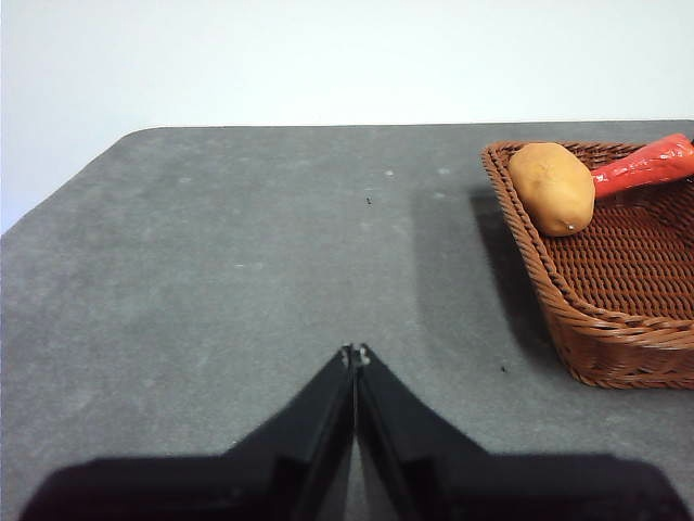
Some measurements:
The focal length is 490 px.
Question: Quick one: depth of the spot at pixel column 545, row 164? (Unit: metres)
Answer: About 0.395 metres.

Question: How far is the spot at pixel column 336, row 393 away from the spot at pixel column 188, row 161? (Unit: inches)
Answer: About 22.3 inches.

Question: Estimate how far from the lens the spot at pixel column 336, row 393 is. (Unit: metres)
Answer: About 0.100 metres.

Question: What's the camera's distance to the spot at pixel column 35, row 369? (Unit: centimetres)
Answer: About 30.0 centimetres.

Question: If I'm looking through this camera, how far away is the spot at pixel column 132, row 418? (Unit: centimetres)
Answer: About 26.9 centimetres.

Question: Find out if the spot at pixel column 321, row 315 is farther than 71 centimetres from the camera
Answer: No.

